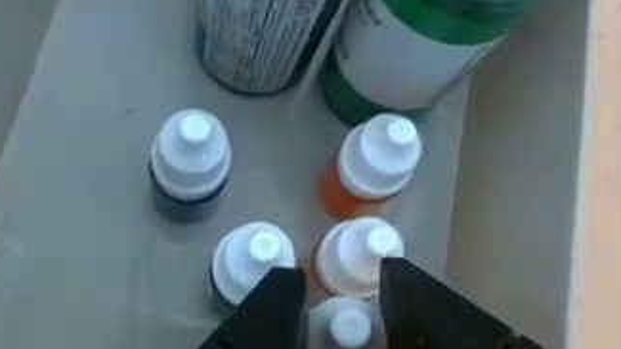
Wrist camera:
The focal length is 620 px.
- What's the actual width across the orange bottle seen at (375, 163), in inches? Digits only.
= 0.6
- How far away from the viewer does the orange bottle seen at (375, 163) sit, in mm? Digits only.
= 133
